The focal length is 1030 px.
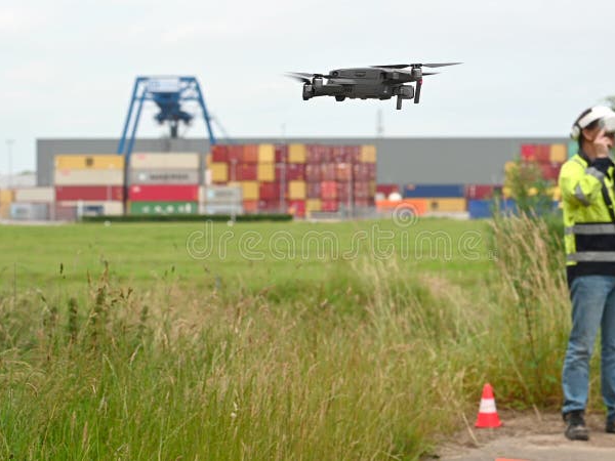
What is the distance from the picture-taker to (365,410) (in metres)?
5.74

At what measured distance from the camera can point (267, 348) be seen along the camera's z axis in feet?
19.2

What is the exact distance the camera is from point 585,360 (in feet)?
22.8

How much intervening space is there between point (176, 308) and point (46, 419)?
2528 mm

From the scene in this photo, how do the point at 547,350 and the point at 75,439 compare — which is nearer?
the point at 75,439

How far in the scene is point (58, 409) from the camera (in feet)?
14.7

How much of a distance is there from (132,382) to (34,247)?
29.2 m

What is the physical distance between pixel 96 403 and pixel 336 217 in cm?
7159

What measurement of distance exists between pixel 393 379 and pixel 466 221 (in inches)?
1899

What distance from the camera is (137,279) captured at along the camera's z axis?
1782 centimetres

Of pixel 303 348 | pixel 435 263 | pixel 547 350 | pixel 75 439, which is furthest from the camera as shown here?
pixel 435 263

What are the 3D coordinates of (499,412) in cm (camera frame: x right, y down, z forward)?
(148, 140, 788)

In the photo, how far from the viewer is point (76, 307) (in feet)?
20.6

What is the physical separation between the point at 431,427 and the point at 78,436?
9.75ft

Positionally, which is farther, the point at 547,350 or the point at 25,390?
the point at 547,350

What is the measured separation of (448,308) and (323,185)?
5663cm

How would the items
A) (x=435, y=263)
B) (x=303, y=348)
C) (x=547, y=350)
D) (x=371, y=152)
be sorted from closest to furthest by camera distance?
(x=303, y=348), (x=547, y=350), (x=435, y=263), (x=371, y=152)

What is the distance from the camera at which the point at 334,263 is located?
1396 cm

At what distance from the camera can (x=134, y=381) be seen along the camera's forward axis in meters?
5.07

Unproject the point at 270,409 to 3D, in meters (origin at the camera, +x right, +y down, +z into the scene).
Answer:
(-0.18, 0.86, 4.93)

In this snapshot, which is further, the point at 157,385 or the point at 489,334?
the point at 489,334

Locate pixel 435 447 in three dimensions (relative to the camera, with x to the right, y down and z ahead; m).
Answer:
(0.82, 1.39, 6.58)

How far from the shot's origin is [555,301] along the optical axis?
8476 millimetres
